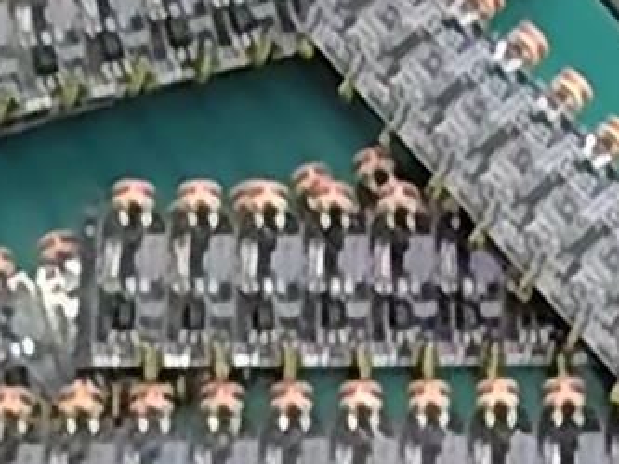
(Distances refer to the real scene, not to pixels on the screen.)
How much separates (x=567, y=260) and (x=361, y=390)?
0.184 ft

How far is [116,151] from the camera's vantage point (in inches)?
14.53

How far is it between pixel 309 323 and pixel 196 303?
0.087 ft

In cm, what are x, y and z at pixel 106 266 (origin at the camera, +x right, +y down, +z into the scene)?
(-4.7, 0.8, 34.4)

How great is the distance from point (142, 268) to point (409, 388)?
68 mm

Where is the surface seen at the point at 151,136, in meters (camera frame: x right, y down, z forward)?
(-0.040, -0.024, 0.371)

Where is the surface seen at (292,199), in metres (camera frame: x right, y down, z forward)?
(-0.004, -0.008, 0.349)

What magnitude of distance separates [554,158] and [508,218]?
0.020 metres

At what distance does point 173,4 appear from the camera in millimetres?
357

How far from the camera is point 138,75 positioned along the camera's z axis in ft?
1.138

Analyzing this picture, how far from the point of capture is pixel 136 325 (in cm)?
33.9

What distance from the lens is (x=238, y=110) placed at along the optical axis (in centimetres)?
37.5

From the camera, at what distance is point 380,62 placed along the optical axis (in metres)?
0.341

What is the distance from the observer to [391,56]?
0.342 meters

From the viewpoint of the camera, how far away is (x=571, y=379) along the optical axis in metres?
0.335

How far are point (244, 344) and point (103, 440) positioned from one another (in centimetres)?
3.8

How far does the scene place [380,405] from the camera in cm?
33.4

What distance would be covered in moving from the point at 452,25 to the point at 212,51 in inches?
2.28
